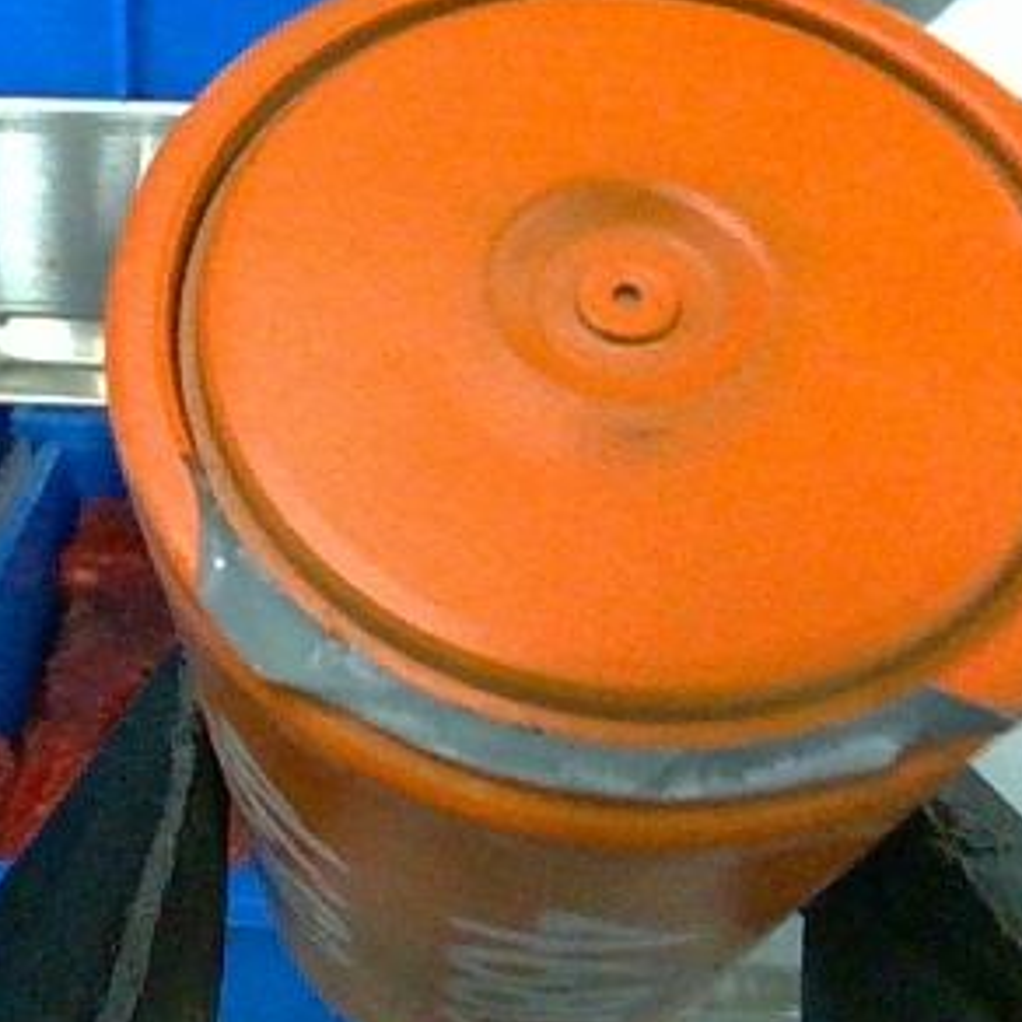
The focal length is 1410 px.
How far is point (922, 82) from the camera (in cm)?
6.6
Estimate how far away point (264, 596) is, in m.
0.061
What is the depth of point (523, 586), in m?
0.060
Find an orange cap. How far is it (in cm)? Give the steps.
Pixel: (638, 488)
Opposite edges: (250, 54), (905, 816)
Span in the image = √((905 - 250)² + (816 - 54)²) = 1005 px
True span ≈ 4.6 cm
Distance from the camera = focal length × true span / span in the image = 1410 × 4.6 / 1005 = 6.5 cm
